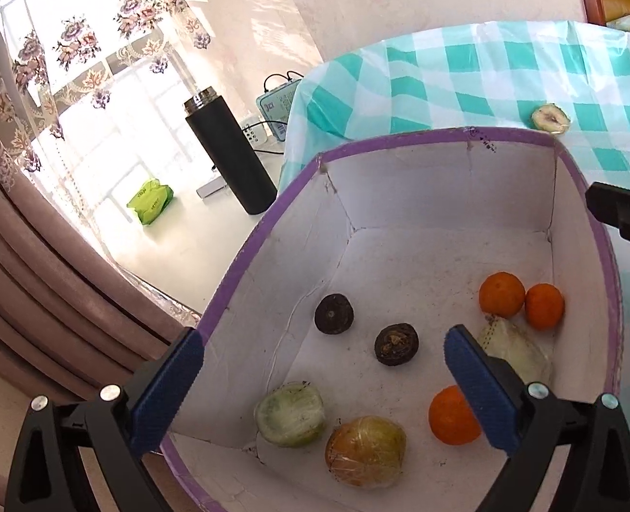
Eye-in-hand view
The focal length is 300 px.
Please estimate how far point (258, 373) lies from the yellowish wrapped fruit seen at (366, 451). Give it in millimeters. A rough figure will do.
That's roughly 124 millimetres.
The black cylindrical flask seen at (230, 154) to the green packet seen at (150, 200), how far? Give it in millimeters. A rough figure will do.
Close to 454 millimetres.
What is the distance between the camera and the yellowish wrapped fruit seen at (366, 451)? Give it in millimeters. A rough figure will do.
The depth is 176 millimetres.
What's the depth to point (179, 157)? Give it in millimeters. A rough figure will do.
Maybe 1110 millimetres.
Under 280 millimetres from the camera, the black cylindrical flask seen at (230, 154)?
no
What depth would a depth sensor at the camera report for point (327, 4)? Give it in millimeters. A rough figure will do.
That's 682 millimetres.
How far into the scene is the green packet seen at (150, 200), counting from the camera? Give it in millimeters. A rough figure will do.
It's roughly 728 millimetres from the lens.
